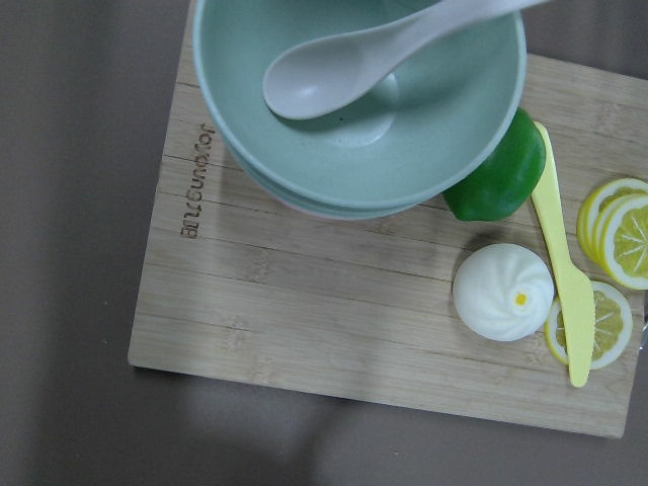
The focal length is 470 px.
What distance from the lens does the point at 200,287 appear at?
0.292 m

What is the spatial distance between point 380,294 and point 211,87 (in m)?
0.170

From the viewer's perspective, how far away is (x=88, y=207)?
0.298m

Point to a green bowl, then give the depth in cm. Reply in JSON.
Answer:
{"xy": [406, 131], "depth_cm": 23.9}

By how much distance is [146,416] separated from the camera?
0.305 metres

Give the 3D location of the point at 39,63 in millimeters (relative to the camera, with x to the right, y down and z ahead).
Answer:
(-179, -112, 293)

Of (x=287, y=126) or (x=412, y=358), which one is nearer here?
(x=287, y=126)

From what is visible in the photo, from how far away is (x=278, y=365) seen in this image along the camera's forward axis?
29.8 centimetres

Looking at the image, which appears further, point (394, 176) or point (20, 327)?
point (20, 327)

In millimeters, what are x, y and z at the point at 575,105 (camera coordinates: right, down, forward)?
(165, -90, 308)

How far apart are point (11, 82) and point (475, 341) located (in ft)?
1.112

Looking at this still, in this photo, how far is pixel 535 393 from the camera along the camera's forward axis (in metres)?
0.313

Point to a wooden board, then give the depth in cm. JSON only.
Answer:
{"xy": [333, 304], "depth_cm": 29.9}

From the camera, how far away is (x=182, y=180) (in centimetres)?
28.7

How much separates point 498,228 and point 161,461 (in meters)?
0.269

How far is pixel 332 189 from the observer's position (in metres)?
0.207

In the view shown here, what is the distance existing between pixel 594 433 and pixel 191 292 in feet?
0.939

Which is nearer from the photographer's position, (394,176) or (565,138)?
(394,176)

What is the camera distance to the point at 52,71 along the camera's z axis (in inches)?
11.55
